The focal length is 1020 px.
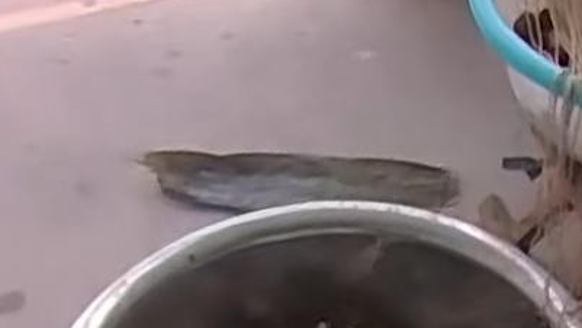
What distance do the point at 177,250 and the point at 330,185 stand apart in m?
0.248

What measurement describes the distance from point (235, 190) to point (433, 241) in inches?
13.79

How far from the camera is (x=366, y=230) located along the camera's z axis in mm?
989

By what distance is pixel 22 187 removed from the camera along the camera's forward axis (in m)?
1.336

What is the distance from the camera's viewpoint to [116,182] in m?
1.285

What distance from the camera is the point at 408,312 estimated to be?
1.016 metres

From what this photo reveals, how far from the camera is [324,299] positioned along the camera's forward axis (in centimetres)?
102.1

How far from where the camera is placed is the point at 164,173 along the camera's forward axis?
1.277 metres

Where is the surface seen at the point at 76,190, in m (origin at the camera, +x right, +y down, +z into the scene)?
(-0.259, 0.034, 1.307)

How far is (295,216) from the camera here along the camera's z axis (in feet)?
3.260

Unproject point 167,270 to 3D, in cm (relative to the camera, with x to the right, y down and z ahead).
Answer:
(-11.5, 10.2, 99.6)

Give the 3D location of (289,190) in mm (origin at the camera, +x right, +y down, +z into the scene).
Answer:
(-1, 33, 1242)

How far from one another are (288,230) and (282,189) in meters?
0.258

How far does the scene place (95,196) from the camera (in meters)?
1.293

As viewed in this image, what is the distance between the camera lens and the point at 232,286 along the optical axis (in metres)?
1.008
